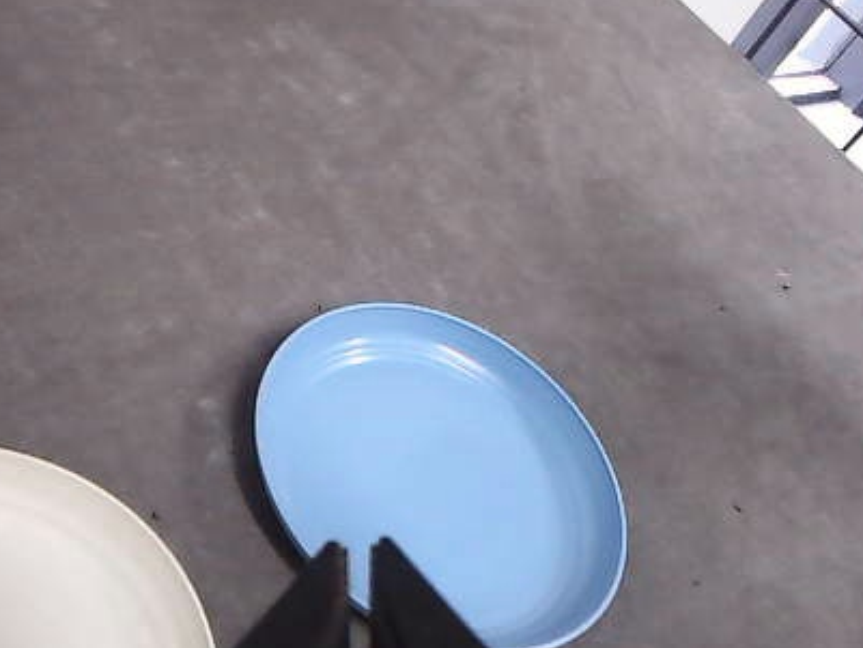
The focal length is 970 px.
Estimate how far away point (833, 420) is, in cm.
67.6
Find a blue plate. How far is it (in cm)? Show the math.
Pixel: (403, 425)
Edge pixels: (257, 414), (624, 532)
Apparent size = √((624 - 257)² + (532 - 414)²) = 386 px
Real size ≈ 19.4 cm
Depth = focal length · real size / apparent size = 970 · 19.4 / 386 = 48.8 cm
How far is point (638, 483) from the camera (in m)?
0.560
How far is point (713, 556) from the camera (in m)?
0.545
